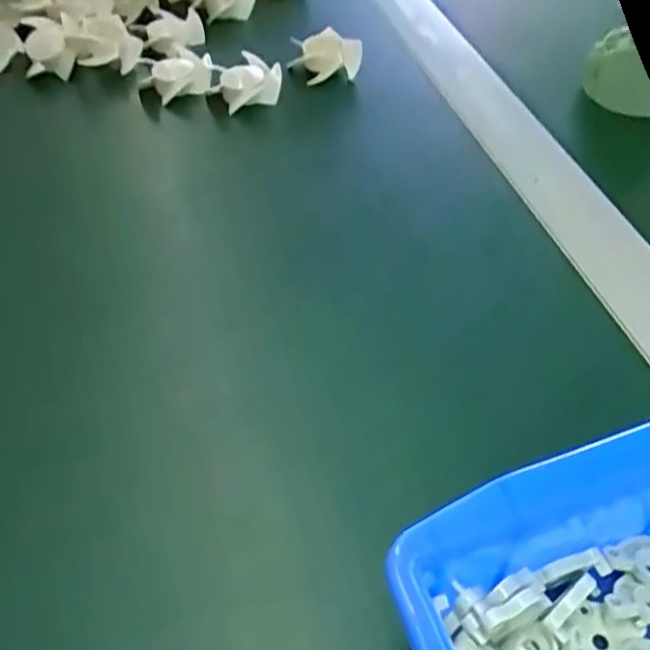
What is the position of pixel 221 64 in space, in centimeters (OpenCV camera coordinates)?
(-5.8, -14.8, 38.4)

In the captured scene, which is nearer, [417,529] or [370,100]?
[417,529]

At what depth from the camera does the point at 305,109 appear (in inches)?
15.54

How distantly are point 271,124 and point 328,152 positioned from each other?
36 millimetres

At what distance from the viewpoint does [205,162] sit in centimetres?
38.7

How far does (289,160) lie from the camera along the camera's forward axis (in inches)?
15.39

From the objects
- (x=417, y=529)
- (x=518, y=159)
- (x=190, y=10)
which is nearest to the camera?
(x=417, y=529)

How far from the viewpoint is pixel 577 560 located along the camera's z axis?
0.21m

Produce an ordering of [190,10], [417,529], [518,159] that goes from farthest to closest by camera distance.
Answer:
[190,10]
[518,159]
[417,529]

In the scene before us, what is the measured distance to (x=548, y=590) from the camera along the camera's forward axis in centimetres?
20.5

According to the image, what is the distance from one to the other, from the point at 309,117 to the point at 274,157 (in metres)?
0.03

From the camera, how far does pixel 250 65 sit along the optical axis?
0.38m

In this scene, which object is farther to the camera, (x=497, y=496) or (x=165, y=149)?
(x=165, y=149)

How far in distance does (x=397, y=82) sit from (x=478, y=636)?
31.8cm

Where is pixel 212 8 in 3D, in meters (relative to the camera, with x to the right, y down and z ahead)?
(-0.070, -0.197, 0.422)

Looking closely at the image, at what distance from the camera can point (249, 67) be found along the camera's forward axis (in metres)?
0.38

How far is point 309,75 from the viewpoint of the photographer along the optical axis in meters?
0.40

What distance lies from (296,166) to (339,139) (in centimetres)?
3.0

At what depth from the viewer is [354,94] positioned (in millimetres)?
404

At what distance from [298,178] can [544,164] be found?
0.14 metres

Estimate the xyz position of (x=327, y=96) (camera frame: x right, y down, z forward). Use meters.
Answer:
(0.001, -0.134, 0.397)

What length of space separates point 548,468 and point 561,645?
0.05 meters

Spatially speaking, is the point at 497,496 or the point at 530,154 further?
the point at 530,154
